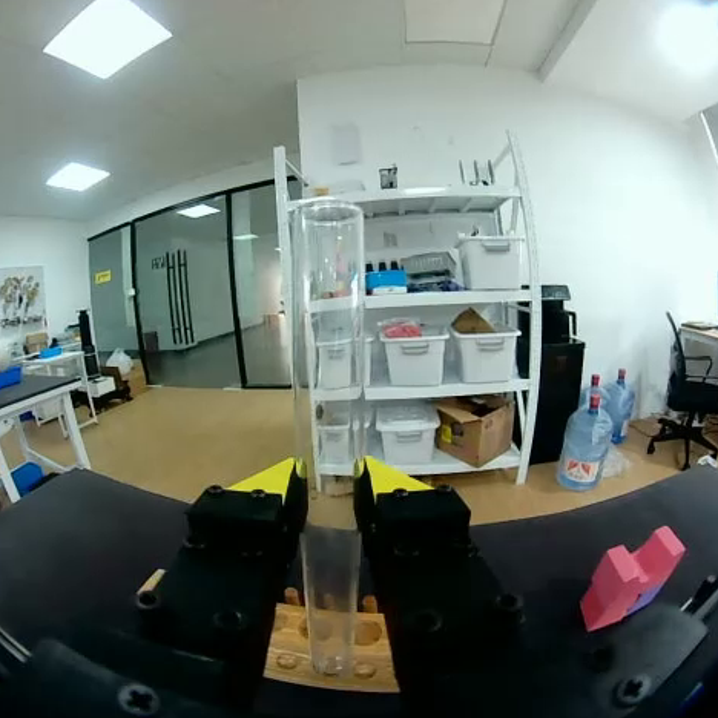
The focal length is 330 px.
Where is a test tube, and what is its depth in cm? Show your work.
Location: (341, 388)
Opposite edges: (296, 436), (364, 436)
Apparent span = 364 - 296 = 68 px
Physical span ≈ 2.0 cm
Distance from the camera = focal length * physical span / apparent span = 330 * 2.0 / 68 = 9.7 cm
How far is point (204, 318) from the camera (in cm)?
348.2
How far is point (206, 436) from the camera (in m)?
2.362
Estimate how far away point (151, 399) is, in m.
3.233
